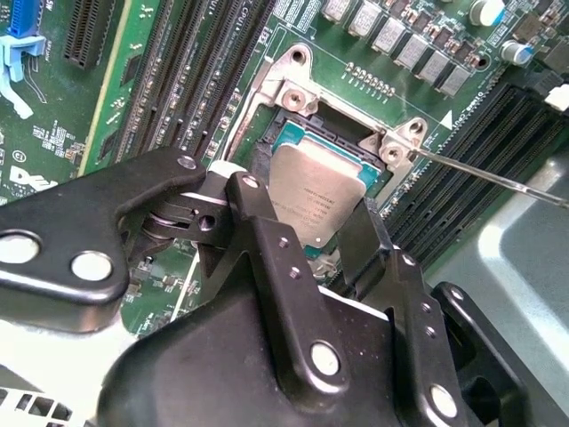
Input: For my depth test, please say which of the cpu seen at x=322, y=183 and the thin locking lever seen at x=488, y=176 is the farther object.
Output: the cpu
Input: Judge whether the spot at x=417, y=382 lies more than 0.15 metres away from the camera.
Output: no
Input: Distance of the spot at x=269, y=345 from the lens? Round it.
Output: roughly 0.07 metres
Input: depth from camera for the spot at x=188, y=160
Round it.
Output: roughly 0.11 metres
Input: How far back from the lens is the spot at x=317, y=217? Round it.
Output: roughly 0.15 metres
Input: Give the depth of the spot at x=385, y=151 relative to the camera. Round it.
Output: roughly 0.14 metres
